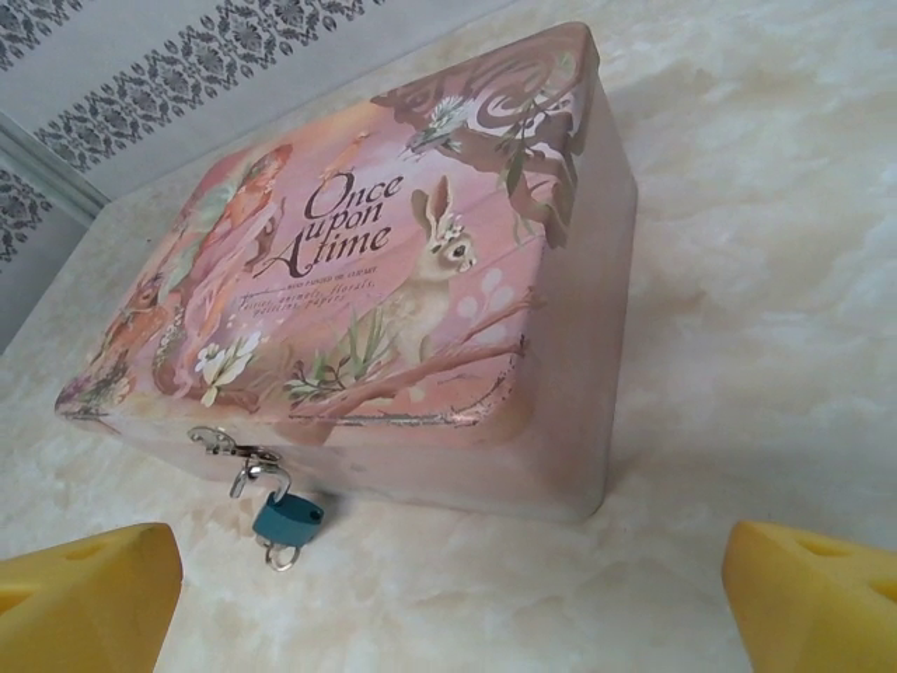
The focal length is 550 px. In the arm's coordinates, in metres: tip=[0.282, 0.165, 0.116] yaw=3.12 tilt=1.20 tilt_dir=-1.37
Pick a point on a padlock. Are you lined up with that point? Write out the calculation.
Padlock: at (288, 515)
Where the gripper would land if it went straight down: (627, 655)
Offset right in the picture ≈ -0.122 m
Offset up in the picture ≈ 0.058 m
Picture right, in the arm's axes = (cos(yaw), sin(yaw)) = (cos(3.12), sin(3.12)) = (-1.000, 0.022)
Picture up, in the arm's axes = (-sin(yaw), cos(yaw)) = (-0.022, -1.000)
Move = offset right × picture right + offset up × picture up = -0.122 × (-1.000, 0.022) + 0.058 × (-0.022, -1.000) = (0.121, -0.061) m
Goal = tip + move = (0.282, 0.165) + (0.121, -0.061) = (0.403, 0.104) m
Length of the move = √(0.121² + (-0.061)²) = 0.136 m
Lined up (within 0.02 m)? 0.136 ≥ 0.02, so no
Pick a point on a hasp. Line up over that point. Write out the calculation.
Hasp: at (217, 445)
Where the gripper would land if it went straight down: (627, 655)
Offset right in the picture ≈ -0.115 m
Offset up in the picture ≈ 0.068 m
Picture right, in the arm's axes = (cos(yaw), sin(yaw)) = (cos(3.12), sin(3.12)) = (-1.000, 0.022)
Picture up, in the arm's axes = (-sin(yaw), cos(yaw)) = (-0.022, -1.000)
Move = offset right × picture right + offset up × picture up = -0.115 × (-1.000, 0.022) + 0.068 × (-0.022, -1.000) = (0.114, -0.071) m
Goal = tip + move = (0.282, 0.165) + (0.114, -0.071) = (0.396, 0.094) m
Length of the move = √(0.114² + (-0.071)²) = 0.134 m
Lined up before the move (within 0.02 m)? 0.134 ≥ 0.02, so no
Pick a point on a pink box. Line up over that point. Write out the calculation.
Pink box: at (422, 281)
Where the gripper would land if it went straight down: (627, 655)
Offset right in the picture ≈ -0.020 m
Offset up in the picture ≈ 0.093 m
Picture right, in the arm's axes = (cos(yaw), sin(yaw)) = (cos(3.12), sin(3.12)) = (-1.000, 0.022)
Picture up, in the arm's axes = (-sin(yaw), cos(yaw)) = (-0.022, -1.000)
Move = offset right × picture right + offset up × picture up = -0.020 × (-1.000, 0.022) + 0.093 × (-0.022, -1.000) = (0.018, -0.093) m
Goal = tip + move = (0.282, 0.165) + (0.018, -0.093) = (0.300, 0.072) m
Length of the move = √(0.018² + (-0.093)²) = 0.095 m
Lined up before the move (within 0.02 m)? 0.095 ≥ 0.02, so no
